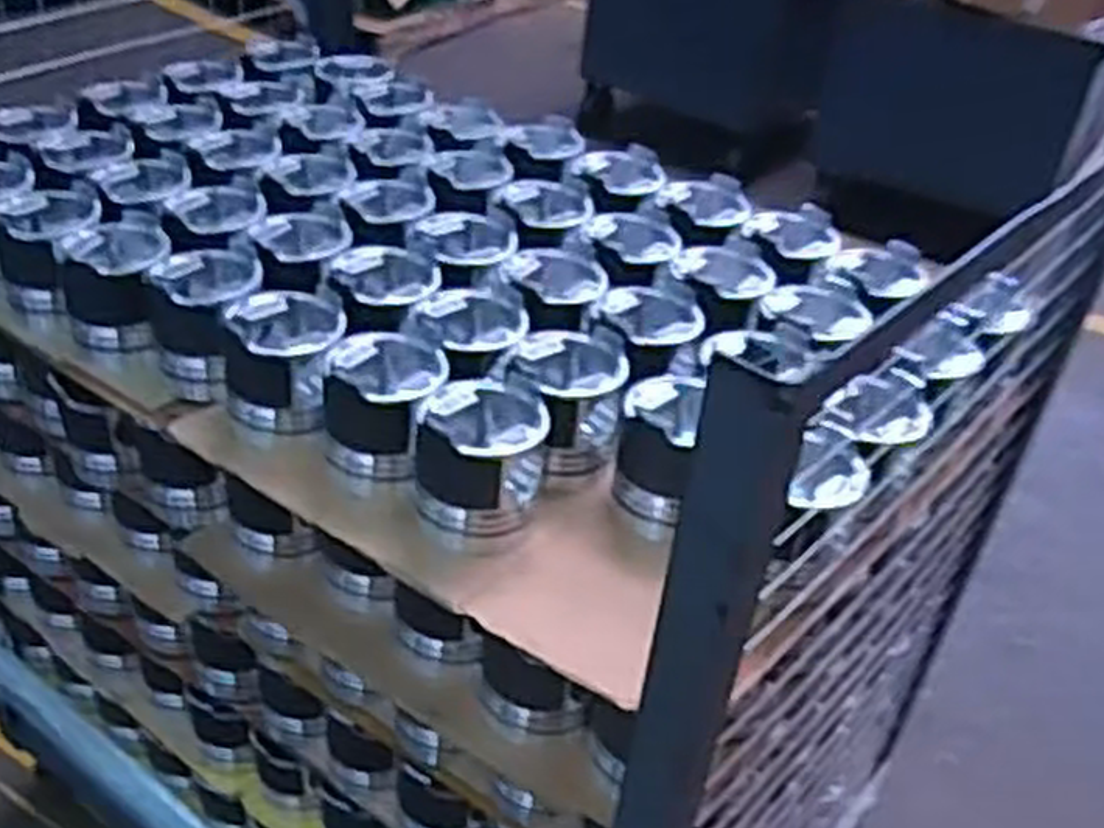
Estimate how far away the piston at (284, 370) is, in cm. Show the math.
Edge pixels: (284, 291), (284, 434)
Real span ~ 12.1 cm
Span in pixels = 434 - 291 = 143 px
Focal length ~ 1190 px
Depth = focal length * real span / span in pixels = 1190 * 12.1 / 143 = 100.7 cm
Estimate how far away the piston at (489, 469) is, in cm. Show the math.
Edge pixels: (484, 379), (484, 539)
Real span ~ 12.6 cm
Span in pixels = 539 - 379 = 160 px
Depth = focal length * real span / span in pixels = 1190 * 12.6 / 160 = 93.7 cm
